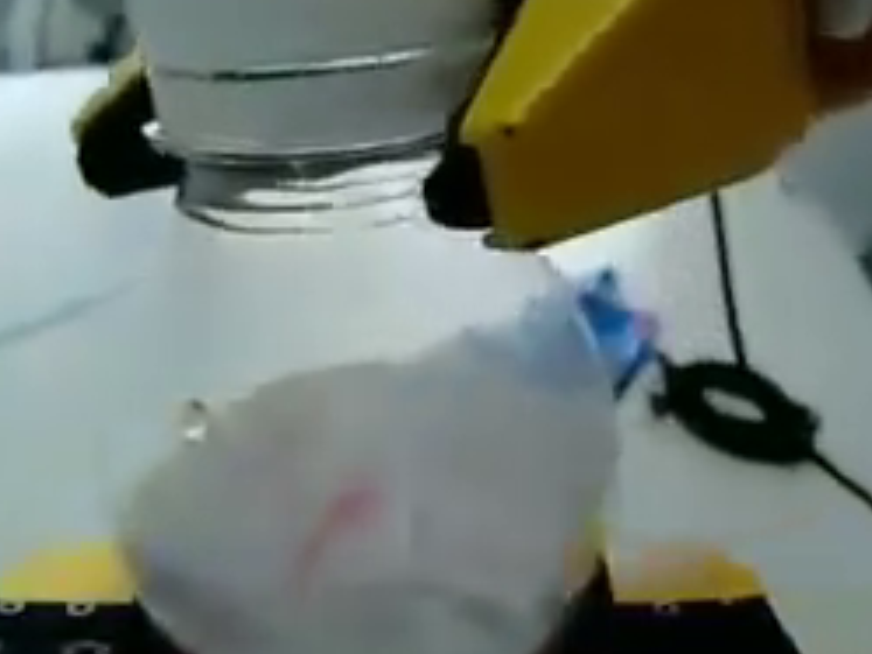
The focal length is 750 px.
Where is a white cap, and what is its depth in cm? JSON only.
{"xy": [313, 22], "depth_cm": 6.5}
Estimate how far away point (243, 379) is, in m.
0.07
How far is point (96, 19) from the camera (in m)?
2.78
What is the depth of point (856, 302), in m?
0.71
